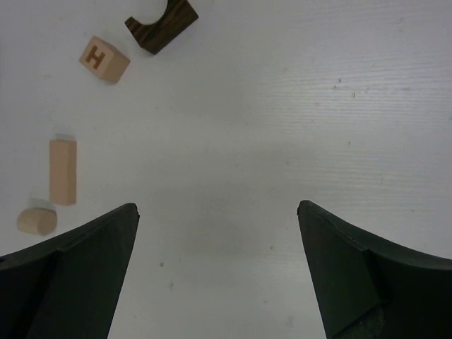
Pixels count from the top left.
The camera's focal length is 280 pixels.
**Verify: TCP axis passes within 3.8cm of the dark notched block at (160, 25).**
no

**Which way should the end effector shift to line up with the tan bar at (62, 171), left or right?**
From what I can see, left.

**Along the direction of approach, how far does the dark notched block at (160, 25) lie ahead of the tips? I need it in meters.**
Still 0.184m.

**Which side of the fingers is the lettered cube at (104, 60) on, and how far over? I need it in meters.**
It's 0.114m to the left.

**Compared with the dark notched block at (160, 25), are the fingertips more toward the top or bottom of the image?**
The fingertips are closer to the bottom edge than the dark notched block at (160, 25).

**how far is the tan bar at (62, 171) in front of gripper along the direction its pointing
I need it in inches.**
Around 4.8in to go.

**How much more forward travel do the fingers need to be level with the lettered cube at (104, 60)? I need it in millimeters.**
About 176mm.

